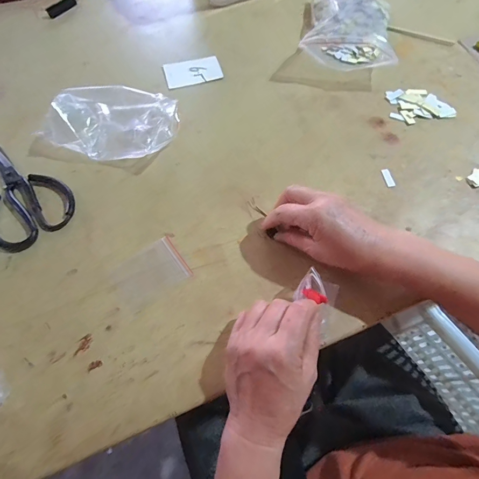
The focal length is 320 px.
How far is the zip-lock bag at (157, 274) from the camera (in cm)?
36.8
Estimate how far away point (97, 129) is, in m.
0.429
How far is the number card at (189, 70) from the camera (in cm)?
54.1
